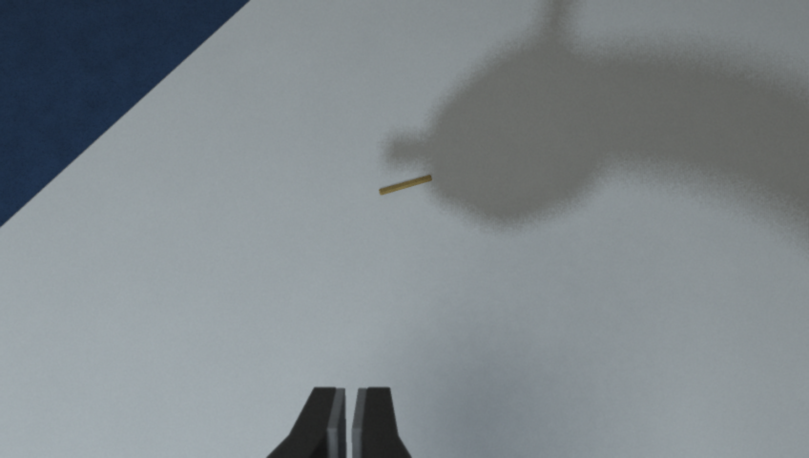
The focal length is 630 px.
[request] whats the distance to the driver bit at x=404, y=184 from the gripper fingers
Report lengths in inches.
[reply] I estimate 11.2in.
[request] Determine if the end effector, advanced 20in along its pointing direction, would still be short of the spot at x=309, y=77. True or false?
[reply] false
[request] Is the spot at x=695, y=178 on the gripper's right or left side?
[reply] That's right.
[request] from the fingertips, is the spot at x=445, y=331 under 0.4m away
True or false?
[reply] true
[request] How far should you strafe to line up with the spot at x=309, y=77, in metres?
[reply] Best guess: 0.055m left.
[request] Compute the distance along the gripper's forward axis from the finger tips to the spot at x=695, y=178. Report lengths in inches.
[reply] Around 12.5in to go.
